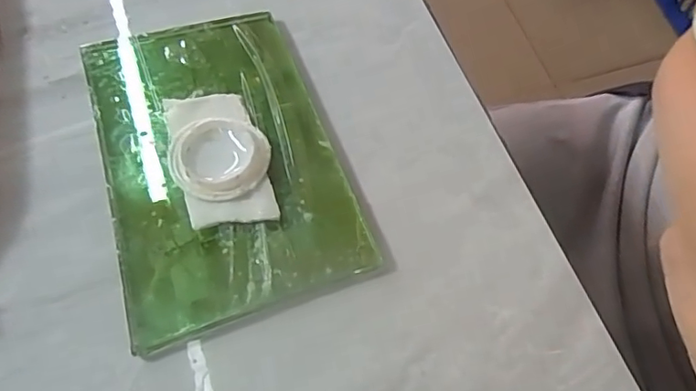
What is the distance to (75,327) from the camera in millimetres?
144

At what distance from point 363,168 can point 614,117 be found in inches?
10.55

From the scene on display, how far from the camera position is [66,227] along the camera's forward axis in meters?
0.158

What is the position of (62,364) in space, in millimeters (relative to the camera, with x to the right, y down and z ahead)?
(-74, 44, 140)

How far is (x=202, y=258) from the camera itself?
0.148 metres

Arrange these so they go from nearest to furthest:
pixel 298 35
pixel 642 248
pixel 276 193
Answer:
pixel 276 193 → pixel 298 35 → pixel 642 248

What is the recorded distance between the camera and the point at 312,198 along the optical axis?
157mm

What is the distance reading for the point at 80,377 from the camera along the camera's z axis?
0.455 feet

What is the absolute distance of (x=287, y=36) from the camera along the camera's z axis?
0.632ft

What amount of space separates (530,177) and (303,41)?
0.644ft

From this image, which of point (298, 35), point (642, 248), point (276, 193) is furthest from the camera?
point (642, 248)

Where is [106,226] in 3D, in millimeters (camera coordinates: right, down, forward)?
(-70, 9, 158)

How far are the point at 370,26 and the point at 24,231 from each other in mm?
131

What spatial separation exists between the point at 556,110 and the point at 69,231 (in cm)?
32.5

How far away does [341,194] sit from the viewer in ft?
0.523

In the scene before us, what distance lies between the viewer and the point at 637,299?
288 mm

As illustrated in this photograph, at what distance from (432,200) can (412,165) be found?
0.044 ft

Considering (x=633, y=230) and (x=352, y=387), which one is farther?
(x=633, y=230)

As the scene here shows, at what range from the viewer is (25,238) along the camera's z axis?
0.510 ft

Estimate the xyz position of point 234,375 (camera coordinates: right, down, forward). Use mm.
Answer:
(-29, 47, 139)

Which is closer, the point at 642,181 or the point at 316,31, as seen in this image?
the point at 316,31
